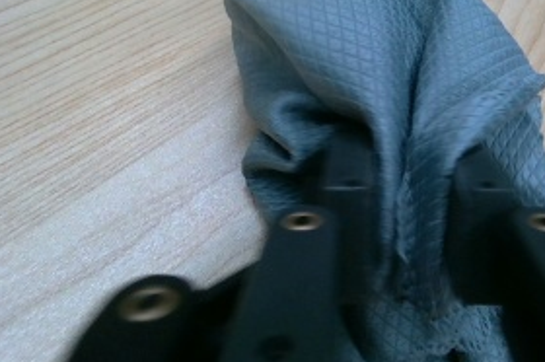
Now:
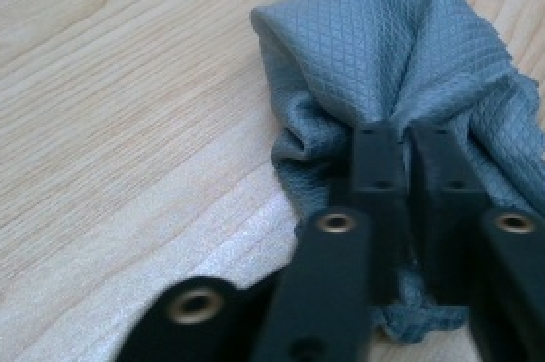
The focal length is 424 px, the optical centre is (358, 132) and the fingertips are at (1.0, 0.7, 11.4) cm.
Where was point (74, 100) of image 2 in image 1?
out of view
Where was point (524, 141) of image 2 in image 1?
[531, 169]
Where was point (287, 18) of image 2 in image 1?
[270, 2]
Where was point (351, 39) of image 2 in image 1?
[351, 25]
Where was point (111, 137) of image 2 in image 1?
[36, 129]
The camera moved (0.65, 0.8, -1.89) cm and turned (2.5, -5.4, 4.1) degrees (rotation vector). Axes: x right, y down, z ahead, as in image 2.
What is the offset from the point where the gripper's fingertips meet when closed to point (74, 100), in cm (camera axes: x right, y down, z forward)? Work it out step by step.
In image 1: out of view, so can't triangulate
Depth by eye ~ 15.1 cm
Right of the camera = (x - centre x) * depth / focal length = (74 - 358) * 15.1 / 424 = -10.1 cm
Down from the camera = (y - centre y) * depth / focal length = (100 - 132) * 15.1 / 424 = -1.1 cm
Offset = (right, down, depth) - fingertips = (-10.1, -1.1, 15.1) - (1.0, 0.7, 11.4) = (-11.1, -1.8, 3.7) cm
Between the fingers? no
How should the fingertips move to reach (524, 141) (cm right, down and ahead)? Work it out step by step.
In image 1: (531, 169)
Lens distortion: small
Corrected for the turn = (531, 169) rotated by (-2.5, 5.4, -4.1) degrees = (584, 175)
Shift in x = 584 - 524 = 60 px
Pixels from centre = 584 - 358 = 226 px
Depth = (focal length * move right - pixels from centre * move ahead) / shift = (424 * 0.65 - 226 * (-1.89)) / 60 = (275.6 - (-427.14)) / 60 = 702.74 / 60 = 11.7 cm
Right of the camera = (x - centre x) * depth / focal length = (524 - 358) * 11.7 / 424 = 4.6 cm
Down from the camera = (y - centre y) * depth / focal length = (141 - 132) * 11.7 / 424 = 0.2 cm
Offset = (right, down, depth) - fingertips = (4.6, 0.2, 11.7) - (1.0, 0.7, 11.4) = (3.6, -0.5, 0.3) cm
Between the fingers? maybe
